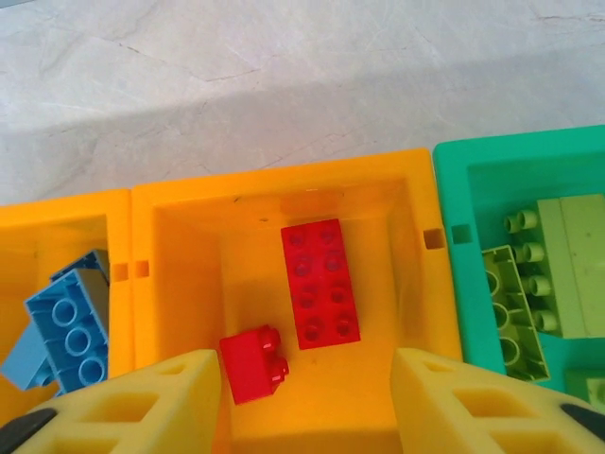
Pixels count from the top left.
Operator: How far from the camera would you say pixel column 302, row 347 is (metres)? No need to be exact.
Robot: About 0.19 m.
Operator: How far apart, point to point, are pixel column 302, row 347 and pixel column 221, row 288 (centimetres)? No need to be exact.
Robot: 6 cm
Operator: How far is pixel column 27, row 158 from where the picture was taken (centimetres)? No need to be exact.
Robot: Depth: 25 cm.
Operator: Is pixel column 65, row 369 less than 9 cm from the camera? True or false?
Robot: False
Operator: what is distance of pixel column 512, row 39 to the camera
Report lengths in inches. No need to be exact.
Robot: I'd say 9 in.
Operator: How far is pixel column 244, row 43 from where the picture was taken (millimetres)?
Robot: That's 242 mm.
